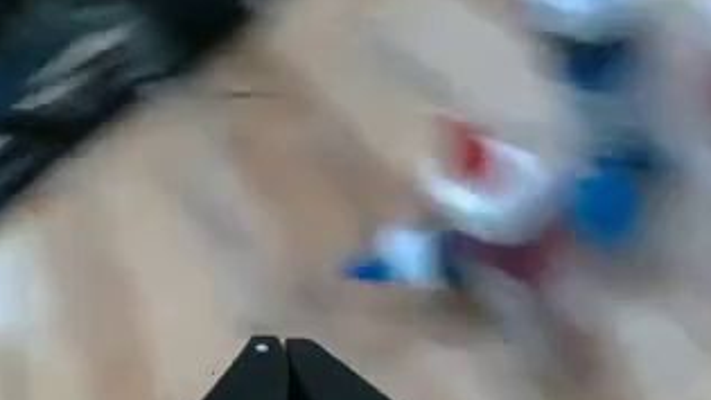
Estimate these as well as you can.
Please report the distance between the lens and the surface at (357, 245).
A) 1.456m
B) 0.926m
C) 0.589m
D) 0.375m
D
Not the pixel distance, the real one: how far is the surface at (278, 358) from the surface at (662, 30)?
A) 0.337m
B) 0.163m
A
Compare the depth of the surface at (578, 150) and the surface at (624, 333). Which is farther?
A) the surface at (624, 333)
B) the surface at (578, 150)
B
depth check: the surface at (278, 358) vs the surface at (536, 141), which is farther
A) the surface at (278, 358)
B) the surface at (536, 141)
B
